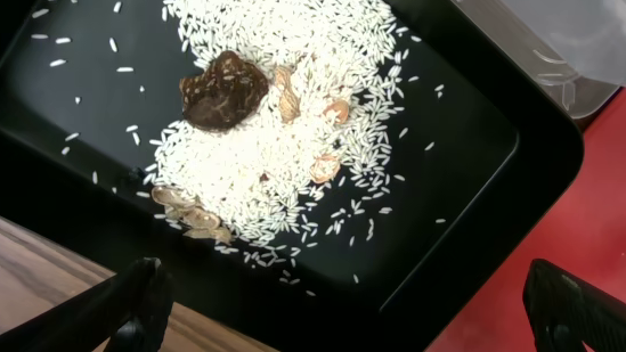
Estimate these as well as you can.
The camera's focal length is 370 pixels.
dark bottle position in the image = Dark bottle not found.
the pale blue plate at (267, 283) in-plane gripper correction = No pale blue plate visible.
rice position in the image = (276, 35)
